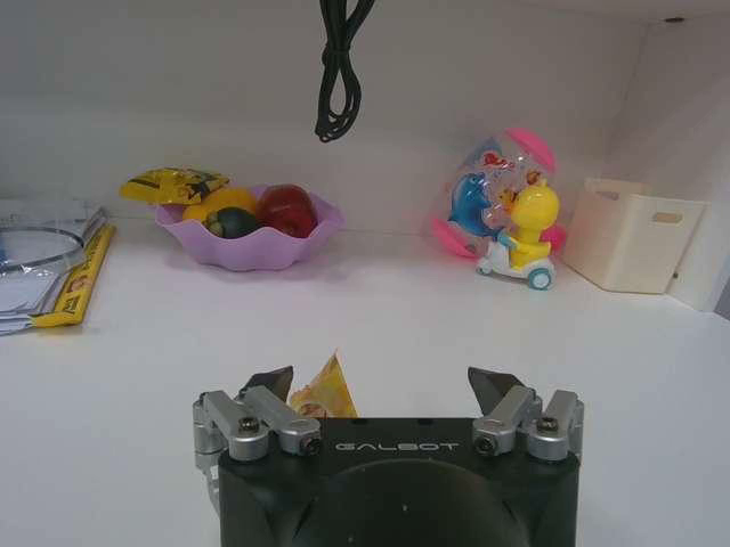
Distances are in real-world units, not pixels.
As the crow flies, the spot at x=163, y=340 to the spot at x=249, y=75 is 0.360 meters.
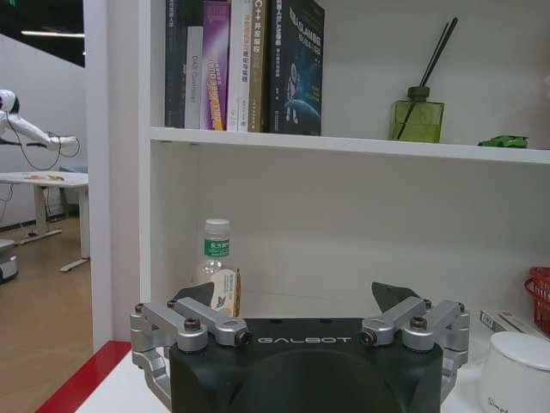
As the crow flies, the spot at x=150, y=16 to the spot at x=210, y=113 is 0.150 meters.
